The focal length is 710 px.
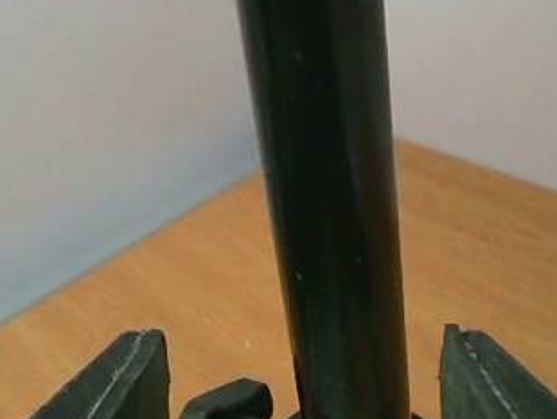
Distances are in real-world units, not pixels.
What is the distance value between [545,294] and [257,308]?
0.23m

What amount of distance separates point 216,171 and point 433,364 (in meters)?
0.40

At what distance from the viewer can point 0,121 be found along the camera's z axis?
2.159 feet

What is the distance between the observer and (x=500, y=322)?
537mm

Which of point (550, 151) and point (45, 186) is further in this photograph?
point (45, 186)

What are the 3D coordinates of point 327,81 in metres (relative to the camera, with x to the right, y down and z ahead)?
(0.005, -0.012, 0.066)

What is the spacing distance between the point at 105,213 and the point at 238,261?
18.2 centimetres

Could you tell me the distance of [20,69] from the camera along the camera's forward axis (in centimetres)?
65.1

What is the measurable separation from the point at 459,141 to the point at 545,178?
0.10m

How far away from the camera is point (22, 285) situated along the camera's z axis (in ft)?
2.39

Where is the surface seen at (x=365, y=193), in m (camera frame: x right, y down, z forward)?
(0.009, -0.002, 0.072)

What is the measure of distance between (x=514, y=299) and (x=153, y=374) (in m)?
0.51

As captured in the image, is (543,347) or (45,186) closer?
(543,347)

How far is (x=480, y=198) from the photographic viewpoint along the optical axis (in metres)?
0.67

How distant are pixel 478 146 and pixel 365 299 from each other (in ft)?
2.15

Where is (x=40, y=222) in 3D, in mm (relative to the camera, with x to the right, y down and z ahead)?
(-237, 11, 719)

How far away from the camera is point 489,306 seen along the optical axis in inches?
21.75

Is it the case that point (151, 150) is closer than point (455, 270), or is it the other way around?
point (455, 270)

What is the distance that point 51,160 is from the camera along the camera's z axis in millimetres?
704

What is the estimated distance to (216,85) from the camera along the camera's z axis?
0.80m

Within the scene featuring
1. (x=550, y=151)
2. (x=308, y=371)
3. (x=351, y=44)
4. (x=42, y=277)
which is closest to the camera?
(x=351, y=44)

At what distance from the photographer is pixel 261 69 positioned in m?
0.07

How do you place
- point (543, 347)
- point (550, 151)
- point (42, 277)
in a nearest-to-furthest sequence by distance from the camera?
point (543, 347) < point (550, 151) < point (42, 277)
